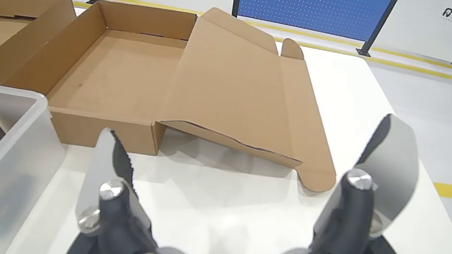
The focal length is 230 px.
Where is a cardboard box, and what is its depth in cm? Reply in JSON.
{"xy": [122, 69], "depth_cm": 42.6}
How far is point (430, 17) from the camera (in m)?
2.116
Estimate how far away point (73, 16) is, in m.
0.497
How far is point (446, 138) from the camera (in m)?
1.634
